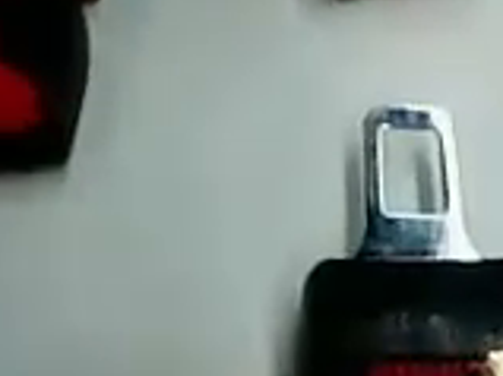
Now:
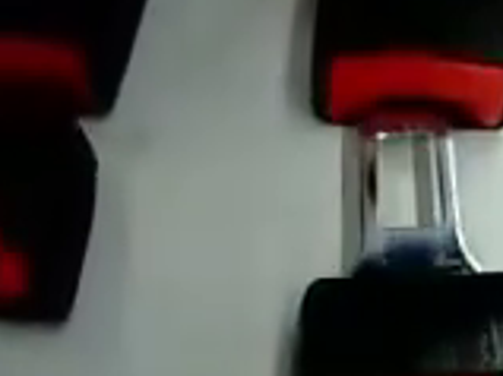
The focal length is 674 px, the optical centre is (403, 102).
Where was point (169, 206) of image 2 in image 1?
[153, 71]
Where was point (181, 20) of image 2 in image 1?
out of view
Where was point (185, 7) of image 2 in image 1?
out of view
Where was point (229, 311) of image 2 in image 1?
[212, 148]
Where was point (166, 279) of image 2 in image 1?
[153, 128]
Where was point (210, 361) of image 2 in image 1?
[197, 192]
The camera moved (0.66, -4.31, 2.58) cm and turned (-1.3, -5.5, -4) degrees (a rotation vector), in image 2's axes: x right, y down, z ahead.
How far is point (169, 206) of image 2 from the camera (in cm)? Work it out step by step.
In image 1: (153, 71)
Lens distortion: too large to triangulate
Estimated depth ≈ 15.9 cm
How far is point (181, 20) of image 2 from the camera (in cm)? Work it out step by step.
In image 1: out of view, so can't triangulate
Estimated depth ≈ 18.9 cm
